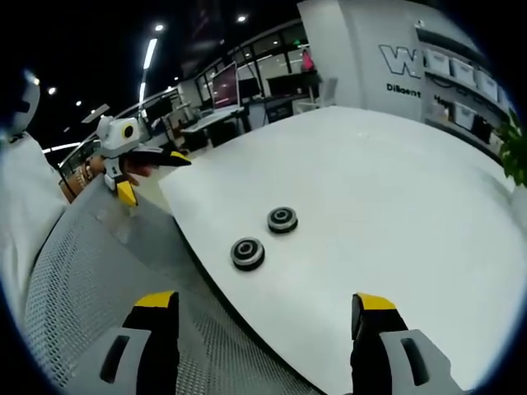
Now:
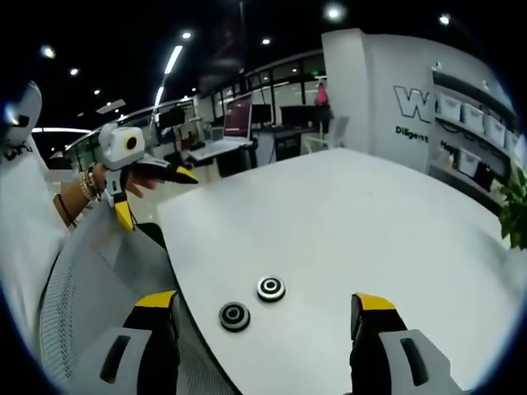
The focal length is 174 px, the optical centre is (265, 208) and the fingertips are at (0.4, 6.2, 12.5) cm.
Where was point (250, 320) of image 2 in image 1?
[264, 254]
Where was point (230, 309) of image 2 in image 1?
[241, 244]
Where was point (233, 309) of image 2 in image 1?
[245, 244]
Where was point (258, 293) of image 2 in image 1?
[269, 225]
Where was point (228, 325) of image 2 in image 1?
[241, 262]
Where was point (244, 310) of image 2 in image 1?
[256, 243]
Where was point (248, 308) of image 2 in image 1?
[260, 240]
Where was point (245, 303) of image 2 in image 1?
[257, 236]
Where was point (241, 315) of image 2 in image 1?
[254, 249]
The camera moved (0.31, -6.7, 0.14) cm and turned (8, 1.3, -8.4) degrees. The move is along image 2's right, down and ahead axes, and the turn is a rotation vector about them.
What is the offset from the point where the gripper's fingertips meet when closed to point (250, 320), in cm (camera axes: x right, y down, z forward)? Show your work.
In image 1: (264, 254)
Lens distortion: too large to triangulate
Depth by eye ~ 21.0 cm
Right of the camera ~ -2.2 cm
Down from the camera ~ 16.1 cm
Offset = (right, down, depth) - fingertips = (-2.2, 16.1, 21.0) - (0.4, 6.2, 12.5) = (-2.6, 9.9, 8.5) cm
Between the fingers? no
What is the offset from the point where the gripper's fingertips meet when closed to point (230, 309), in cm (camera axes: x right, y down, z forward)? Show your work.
In image 1: (241, 244)
Lens distortion: too large to triangulate
Depth by eye ~ 21.0 cm
Right of the camera ~ -5.0 cm
Down from the camera ~ 14.1 cm
Offset = (right, down, depth) - fingertips = (-5.0, 14.1, 21.0) - (0.4, 6.2, 12.5) = (-5.4, 7.9, 8.5) cm
Between the fingers? no
